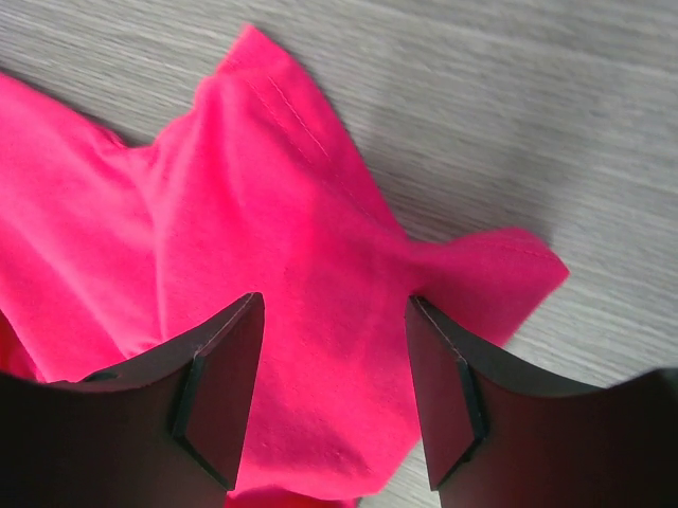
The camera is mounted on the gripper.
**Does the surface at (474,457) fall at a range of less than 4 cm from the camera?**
no

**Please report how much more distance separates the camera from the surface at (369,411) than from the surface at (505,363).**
8.4 cm

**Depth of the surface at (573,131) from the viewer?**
13.3 cm

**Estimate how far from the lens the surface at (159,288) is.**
17.4 cm

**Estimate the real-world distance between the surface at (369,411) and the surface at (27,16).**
23.5 cm

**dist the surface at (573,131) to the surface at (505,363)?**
8.9 cm

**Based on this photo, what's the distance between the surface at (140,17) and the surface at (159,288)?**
11.4 cm

